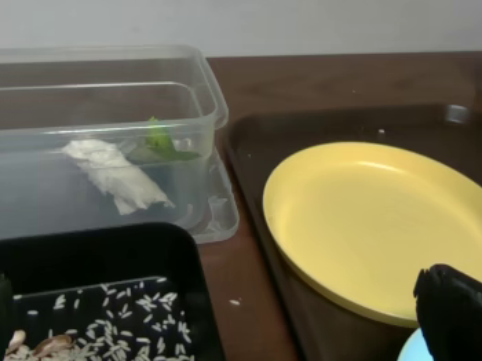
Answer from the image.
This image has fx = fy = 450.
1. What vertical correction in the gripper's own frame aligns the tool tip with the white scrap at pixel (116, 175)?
Down by 0.079 m.
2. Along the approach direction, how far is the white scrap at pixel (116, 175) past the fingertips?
Approx. 0.176 m.
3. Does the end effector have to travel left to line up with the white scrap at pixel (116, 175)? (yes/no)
yes
